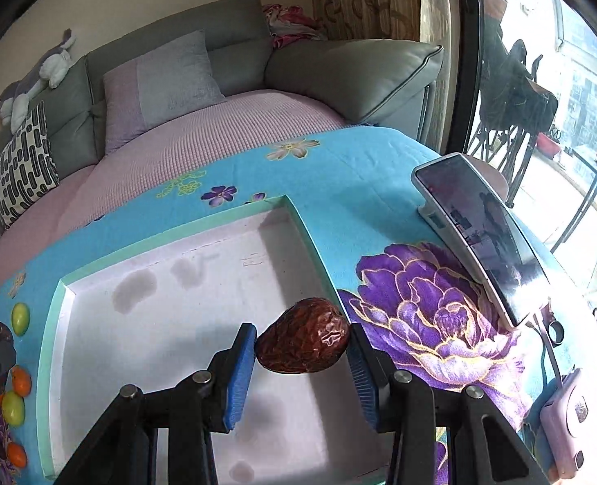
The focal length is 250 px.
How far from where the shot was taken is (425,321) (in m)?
0.15

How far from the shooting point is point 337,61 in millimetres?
460

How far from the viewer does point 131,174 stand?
0.40 m

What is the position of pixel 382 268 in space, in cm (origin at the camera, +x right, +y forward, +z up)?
(6.7, 19.0, -1.9)

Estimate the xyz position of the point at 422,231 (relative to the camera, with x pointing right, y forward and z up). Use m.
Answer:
(0.116, 0.216, 0.012)

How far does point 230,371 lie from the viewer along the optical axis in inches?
2.98

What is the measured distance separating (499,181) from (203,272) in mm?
801

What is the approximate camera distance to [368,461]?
9.9 cm

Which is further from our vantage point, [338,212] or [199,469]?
[338,212]

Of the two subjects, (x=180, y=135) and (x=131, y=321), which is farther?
(x=180, y=135)

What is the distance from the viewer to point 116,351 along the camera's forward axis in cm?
16.0

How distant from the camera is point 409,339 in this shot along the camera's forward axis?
149mm

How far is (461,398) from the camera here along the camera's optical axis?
0.193ft

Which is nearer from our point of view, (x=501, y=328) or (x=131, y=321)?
(x=501, y=328)

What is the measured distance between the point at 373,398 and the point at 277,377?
0.306 ft

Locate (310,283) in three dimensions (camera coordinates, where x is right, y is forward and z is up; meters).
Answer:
(0.009, 0.190, -0.031)

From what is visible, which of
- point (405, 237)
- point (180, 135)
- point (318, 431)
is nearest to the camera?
point (318, 431)

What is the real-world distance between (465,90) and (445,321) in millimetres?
889

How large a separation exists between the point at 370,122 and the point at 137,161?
480mm

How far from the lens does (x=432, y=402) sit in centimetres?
5.7

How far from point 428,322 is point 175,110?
2.463 ft

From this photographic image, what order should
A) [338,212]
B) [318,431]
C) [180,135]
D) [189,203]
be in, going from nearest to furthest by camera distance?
[318,431] → [338,212] → [189,203] → [180,135]

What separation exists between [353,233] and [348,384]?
129 mm
